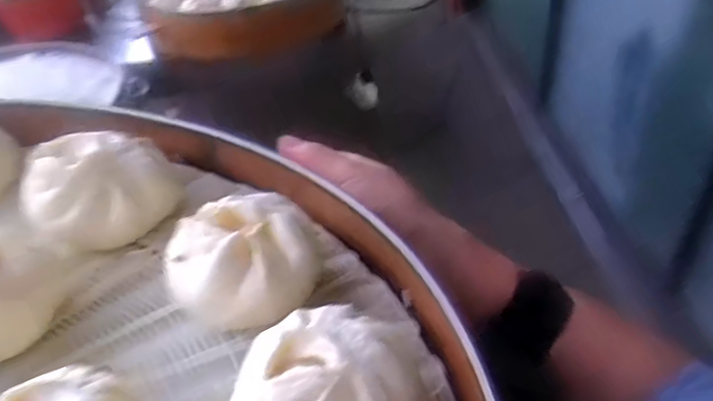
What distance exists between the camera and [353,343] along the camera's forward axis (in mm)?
218

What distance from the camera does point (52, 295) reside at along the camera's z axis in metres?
0.271

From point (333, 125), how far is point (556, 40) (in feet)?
3.236

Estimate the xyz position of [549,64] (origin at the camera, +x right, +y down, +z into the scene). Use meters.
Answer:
(0.768, -0.542, 2.255)

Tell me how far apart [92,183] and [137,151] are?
0.029m

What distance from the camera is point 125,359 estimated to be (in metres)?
0.264

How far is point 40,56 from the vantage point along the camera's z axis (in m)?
1.317

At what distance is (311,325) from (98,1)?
1753 millimetres

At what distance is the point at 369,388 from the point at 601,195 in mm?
1956

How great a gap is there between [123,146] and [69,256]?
6.2 centimetres

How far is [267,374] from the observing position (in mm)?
208

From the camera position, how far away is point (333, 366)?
0.209m

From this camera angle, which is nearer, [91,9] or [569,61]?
[91,9]

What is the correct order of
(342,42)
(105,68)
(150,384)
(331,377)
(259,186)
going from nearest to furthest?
1. (331,377)
2. (150,384)
3. (259,186)
4. (105,68)
5. (342,42)

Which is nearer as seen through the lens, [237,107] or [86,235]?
[86,235]

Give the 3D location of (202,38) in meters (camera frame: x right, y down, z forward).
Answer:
(-0.429, -0.456, 1.720)

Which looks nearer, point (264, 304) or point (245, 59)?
point (264, 304)

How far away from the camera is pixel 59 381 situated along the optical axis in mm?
206

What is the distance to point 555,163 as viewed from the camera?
2324 millimetres

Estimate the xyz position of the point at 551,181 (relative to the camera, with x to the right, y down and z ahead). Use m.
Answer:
(0.821, -0.081, 2.367)

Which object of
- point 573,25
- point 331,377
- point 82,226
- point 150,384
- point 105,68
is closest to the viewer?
point 331,377

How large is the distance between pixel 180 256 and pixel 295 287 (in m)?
0.053

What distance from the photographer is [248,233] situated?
10.43 inches
